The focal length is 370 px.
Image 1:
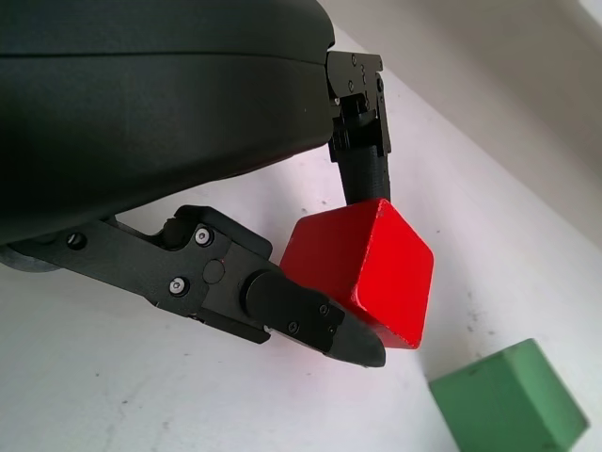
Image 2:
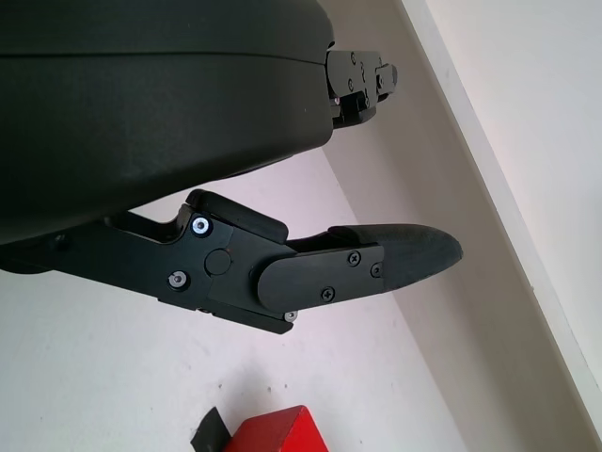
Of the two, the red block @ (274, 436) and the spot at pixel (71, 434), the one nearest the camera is the spot at pixel (71, 434).
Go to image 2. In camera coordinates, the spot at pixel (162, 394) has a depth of 18.0 cm.
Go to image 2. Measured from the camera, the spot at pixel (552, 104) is 47.6 cm away.
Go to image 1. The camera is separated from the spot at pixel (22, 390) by 10.4 cm.
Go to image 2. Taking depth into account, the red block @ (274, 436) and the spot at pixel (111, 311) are 10.3 cm apart.
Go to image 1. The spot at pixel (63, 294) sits 11.8 cm from the camera.
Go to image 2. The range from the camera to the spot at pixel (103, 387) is 15.8 cm.
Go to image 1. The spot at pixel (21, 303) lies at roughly 11.1 cm from the camera.
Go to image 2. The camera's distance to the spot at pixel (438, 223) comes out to 53.1 cm.
